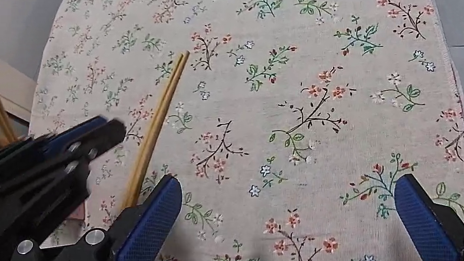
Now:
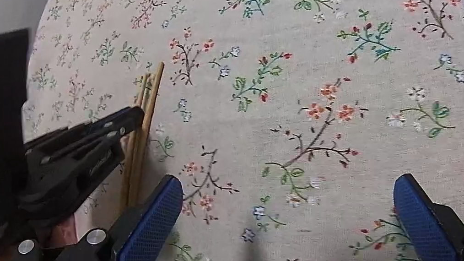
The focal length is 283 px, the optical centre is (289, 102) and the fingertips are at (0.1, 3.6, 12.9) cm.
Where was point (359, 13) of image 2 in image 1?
[352, 18]
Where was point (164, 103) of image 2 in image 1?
[184, 85]
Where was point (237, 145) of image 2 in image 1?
[249, 117]
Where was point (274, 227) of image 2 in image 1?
[277, 182]
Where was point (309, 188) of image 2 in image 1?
[308, 149]
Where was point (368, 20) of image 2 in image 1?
[359, 24]
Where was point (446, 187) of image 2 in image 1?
[418, 149]
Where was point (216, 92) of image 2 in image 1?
[232, 76]
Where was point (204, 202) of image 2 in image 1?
[217, 165]
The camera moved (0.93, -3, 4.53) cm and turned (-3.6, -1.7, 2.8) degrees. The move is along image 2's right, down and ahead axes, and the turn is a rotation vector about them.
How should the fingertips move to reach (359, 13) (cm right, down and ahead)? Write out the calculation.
In image 1: (352, 18)
Lens distortion: small
Without the rotation = (352, 18) rotated by (3.6, 1.7, -2.8) degrees = (358, -6)
Shift in y = -6 - 13 = -19 px
Pixels from centre = -6 - 102 = -108 px
Depth = (focal length * move down - pixels from centre * move ahead) / shift = (283 * (-3) - (-108) * 4.53) / (-19) = (-849 - (-489.24)) / (-19) = -359.76 / (-19) = 18.9 cm
Right of the camera ≈ 5.0 cm
Down from the camera ≈ -6.3 cm
From the fingertips = (right, down, depth) - fingertips = (5.0, -6.3, 18.9) - (0.1, 3.6, 12.9) = (4.9, -9.9, 6.0) cm
Between the fingers? no
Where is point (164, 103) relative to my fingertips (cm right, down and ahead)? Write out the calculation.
In image 1: (184, 85)
Lens distortion: small
Without the rotation = (184, 85) rotated by (3.6, 1.7, -2.8) degrees = (192, 72)
Shift in y = 72 - 103 = -31 px
Pixels from centre = 72 - 102 = -30 px
Depth = (focal length * move down - pixels from centre * move ahead) / shift = (283 * (-3) - (-30) * 4.53) / (-31) = (-849 - (-135.9)) / (-31) = -713.1 / (-31) = 23.0 cm
Right of the camera ≈ -11.0 cm
Down from the camera ≈ 0.0 cm
From the fingertips = (right, down, depth) - fingertips = (-11.0, 0.0, 23.0) - (0.1, 3.6, 12.9) = (-11.1, -3.6, 10.1) cm
Between the fingers? no
